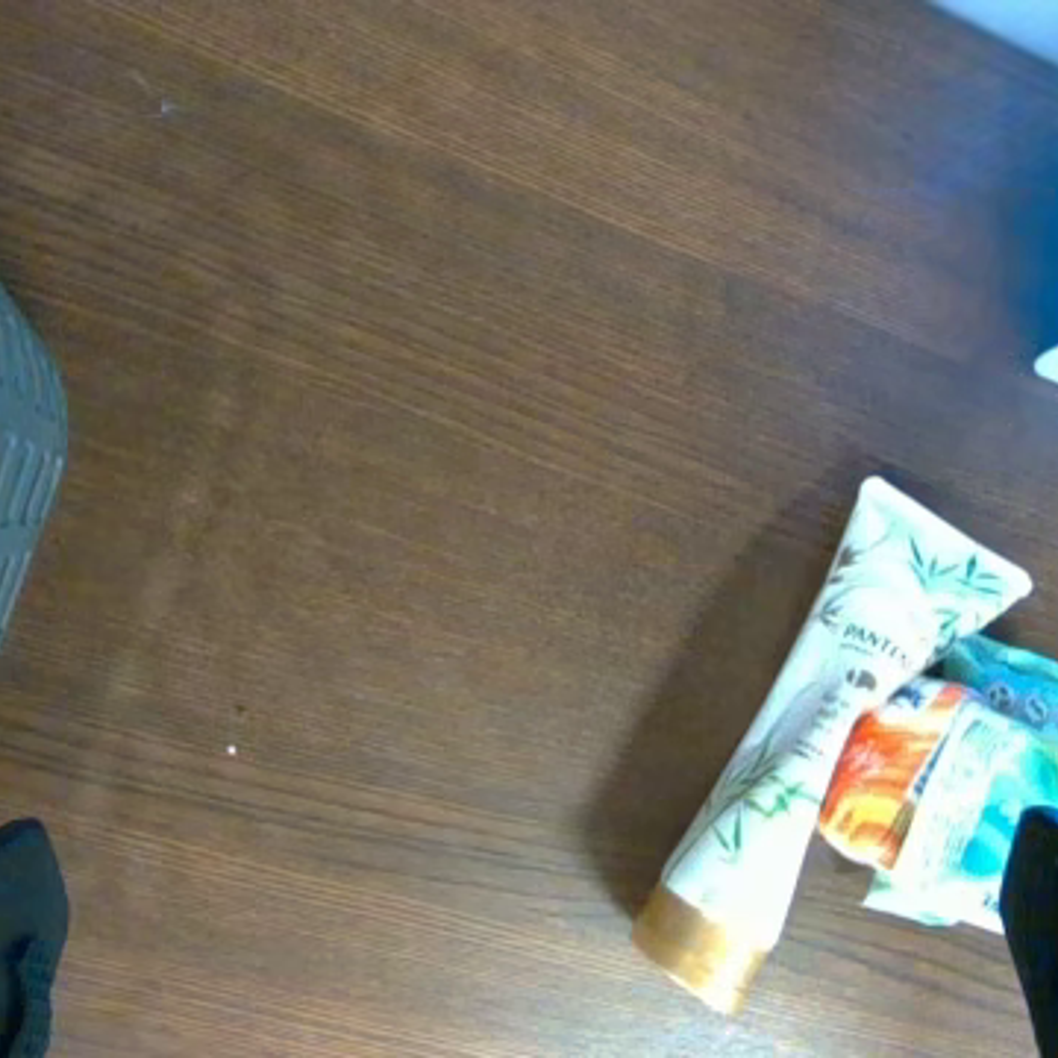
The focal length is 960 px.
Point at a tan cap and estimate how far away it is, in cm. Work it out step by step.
Position in the image: (709, 959)
Endpoints: (642, 918), (748, 986)
Size in the image = sqrt((748 - 642)^2 + (986 - 918)^2) = 126 px
Real size: about 4.6 cm
Distance = focal length * real size / size in the image = 960 * 4.6 / 126 = 35.0 cm
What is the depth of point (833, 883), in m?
0.410
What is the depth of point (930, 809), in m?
0.371
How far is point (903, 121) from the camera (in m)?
0.422
